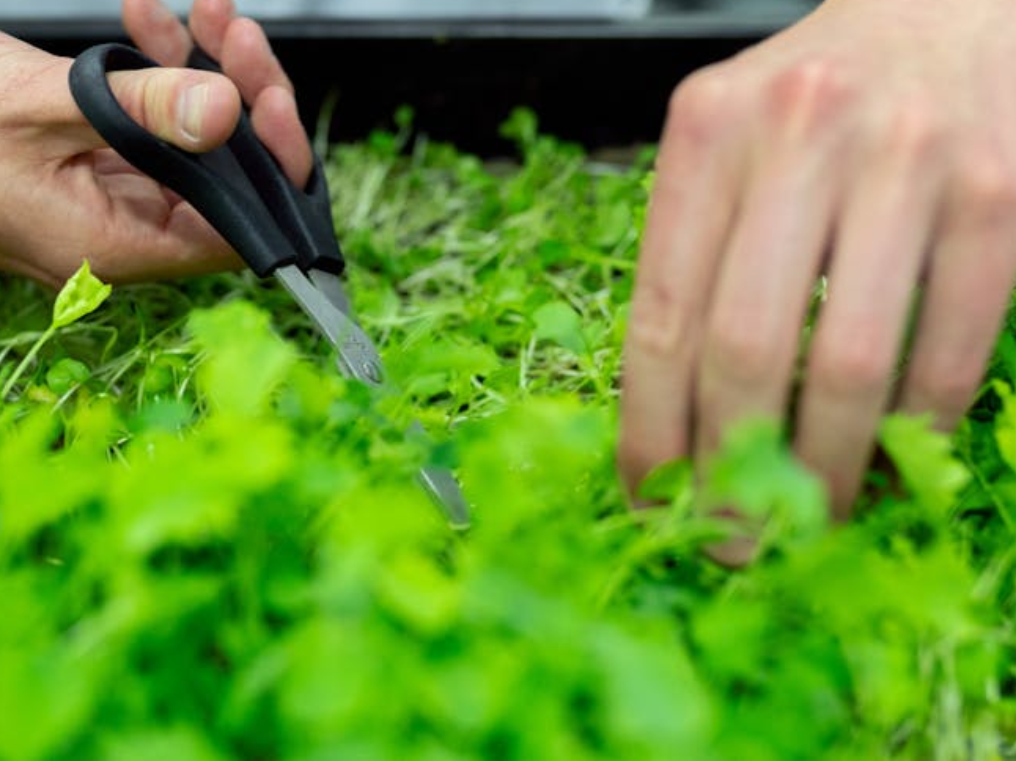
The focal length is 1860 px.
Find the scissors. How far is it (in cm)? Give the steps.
Position in the image: (257, 224)
Edges: (98, 46), (467, 525)
Size in pixels = √((467 − 98)² + (525 − 46)²) = 605 px
True size ≈ 17.4 cm
Distance = focal length × true size / size in pixels = 1860 × 17.4 / 605 = 53.5 cm
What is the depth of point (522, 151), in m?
0.693
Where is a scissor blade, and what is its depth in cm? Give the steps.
Position in the image: (365, 370)
Edges: (291, 264), (469, 525)
Size in pixels = √((469 − 291)² + (525 − 264)²) = 316 px
True size ≈ 9.0 cm
Distance = focal length × true size / size in pixels = 1860 × 9.0 / 316 = 53.0 cm
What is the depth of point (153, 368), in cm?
55.9
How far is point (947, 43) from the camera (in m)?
0.451
